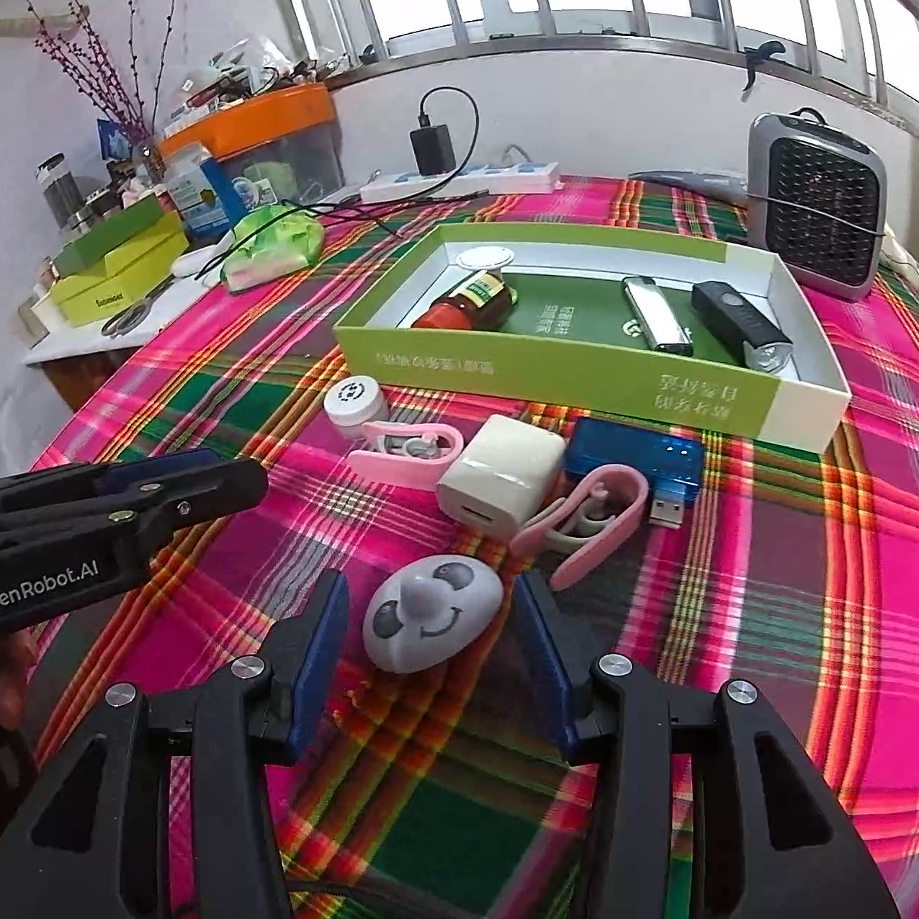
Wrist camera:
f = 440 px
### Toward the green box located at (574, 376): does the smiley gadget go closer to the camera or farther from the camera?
Farther.

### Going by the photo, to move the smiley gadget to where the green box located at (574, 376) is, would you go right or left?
Right.

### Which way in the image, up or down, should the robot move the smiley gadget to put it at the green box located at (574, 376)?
Up.

